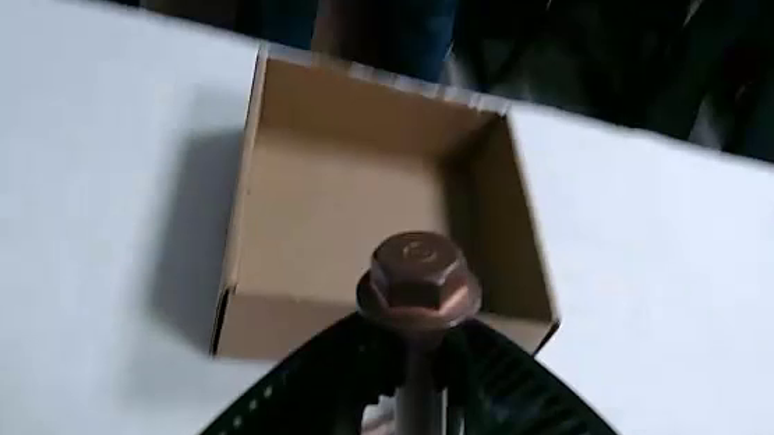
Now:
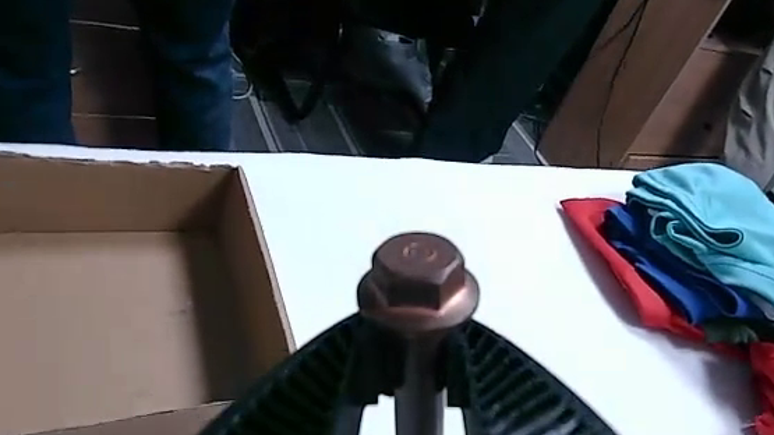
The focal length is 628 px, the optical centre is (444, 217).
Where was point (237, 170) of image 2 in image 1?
[504, 119]
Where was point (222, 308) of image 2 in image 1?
[469, 238]
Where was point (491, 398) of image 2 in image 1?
on the gripper
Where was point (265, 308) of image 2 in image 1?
[521, 245]
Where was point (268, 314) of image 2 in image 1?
[524, 251]
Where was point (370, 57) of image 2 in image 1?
[568, 33]
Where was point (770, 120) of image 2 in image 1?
out of view
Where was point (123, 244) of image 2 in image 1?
[395, 166]
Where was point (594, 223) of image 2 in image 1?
out of view
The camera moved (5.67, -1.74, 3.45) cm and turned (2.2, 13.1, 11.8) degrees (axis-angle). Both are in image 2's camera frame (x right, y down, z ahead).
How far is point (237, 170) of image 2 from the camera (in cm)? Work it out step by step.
In image 1: (504, 119)
Lens distortion: small
Without the rotation = (504, 119) rotated by (-2.2, -13.1, -11.8) degrees = (342, 147)
Parallax in x = 342 - 237 = 105 px
Pixels from centre = 342 - 444 = -102 px
Depth = (focal length * move right - pixels from centre * move ahead) / parallax = (628 * 5.67 - (-102) * 3.45) / 105 = (3560.76 - (-351.9)) / 105 = 3912.66 / 105 = 37.3 cm
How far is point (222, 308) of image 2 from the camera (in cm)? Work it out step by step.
In image 1: (469, 238)
Lens distortion: small
Without the rotation = (469, 238) rotated by (-2.2, -13.1, -11.8) degrees = (331, 272)
Parallax in x = 331 - 222 = 109 px
Pixels from centre = 331 - 444 = -113 px
Depth = (focal length * move right - pixels from centre * move ahead) / parallax = (628 * 5.67 - (-113) * 3.45) / 109 = (3560.76 - (-389.85)) / 109 = 3950.61 / 109 = 36.2 cm
